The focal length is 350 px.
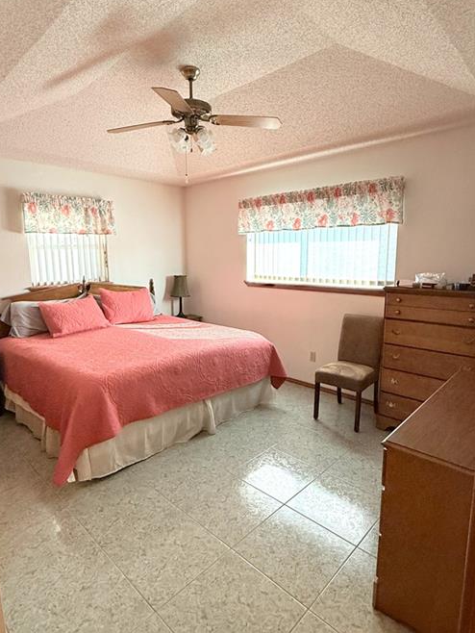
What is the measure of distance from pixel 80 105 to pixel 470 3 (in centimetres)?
261

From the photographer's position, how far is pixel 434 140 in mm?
2942

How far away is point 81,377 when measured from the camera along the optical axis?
2.27 meters

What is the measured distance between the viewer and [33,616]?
1.43 metres

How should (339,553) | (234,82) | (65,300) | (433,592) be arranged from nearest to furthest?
(433,592), (339,553), (234,82), (65,300)

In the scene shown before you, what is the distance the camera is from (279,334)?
165 inches

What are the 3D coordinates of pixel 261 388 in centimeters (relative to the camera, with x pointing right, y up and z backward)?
(22, -68, -338)

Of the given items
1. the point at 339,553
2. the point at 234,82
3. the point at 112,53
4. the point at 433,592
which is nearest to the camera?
the point at 433,592

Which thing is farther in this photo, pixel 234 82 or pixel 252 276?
pixel 252 276

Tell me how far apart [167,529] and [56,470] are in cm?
76

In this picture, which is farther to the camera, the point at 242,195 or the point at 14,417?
the point at 242,195

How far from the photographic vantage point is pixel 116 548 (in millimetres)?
1757

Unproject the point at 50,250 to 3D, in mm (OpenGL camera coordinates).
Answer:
(-2080, 734, -3883)

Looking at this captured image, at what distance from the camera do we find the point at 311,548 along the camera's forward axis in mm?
1778

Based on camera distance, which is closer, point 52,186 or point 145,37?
point 145,37

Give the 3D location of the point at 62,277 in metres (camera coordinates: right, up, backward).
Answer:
(-2.00, 0.45, -3.99)

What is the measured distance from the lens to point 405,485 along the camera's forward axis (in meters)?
1.33

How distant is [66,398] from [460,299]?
271 centimetres

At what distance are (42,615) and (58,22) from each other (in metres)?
2.74

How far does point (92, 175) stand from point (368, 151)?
303 centimetres

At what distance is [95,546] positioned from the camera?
1764mm

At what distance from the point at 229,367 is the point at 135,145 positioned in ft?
8.10

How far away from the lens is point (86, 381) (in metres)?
2.23
